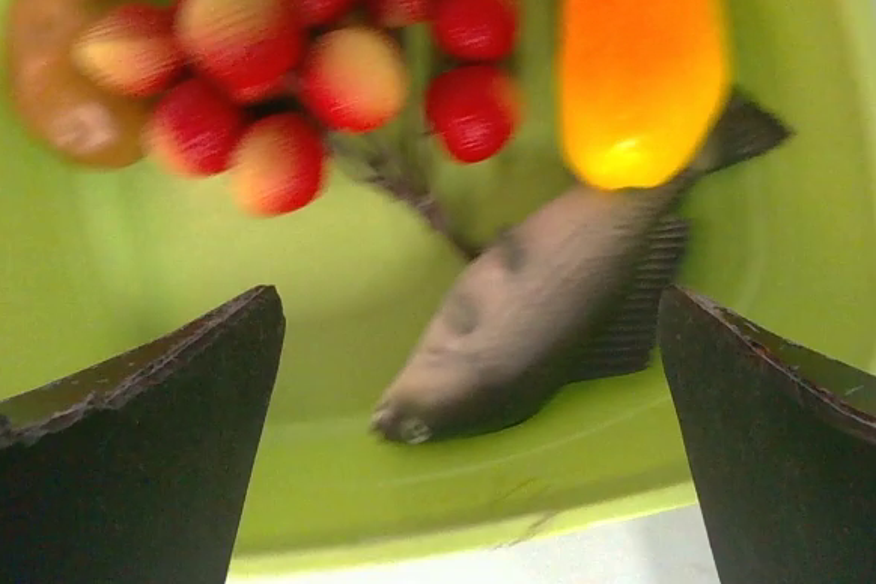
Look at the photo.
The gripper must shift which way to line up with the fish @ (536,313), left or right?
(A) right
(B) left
A

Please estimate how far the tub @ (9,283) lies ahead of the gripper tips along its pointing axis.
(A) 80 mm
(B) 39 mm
A

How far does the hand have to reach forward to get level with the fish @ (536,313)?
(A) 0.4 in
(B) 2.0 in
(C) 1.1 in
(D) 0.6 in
B

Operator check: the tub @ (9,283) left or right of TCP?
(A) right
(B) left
B

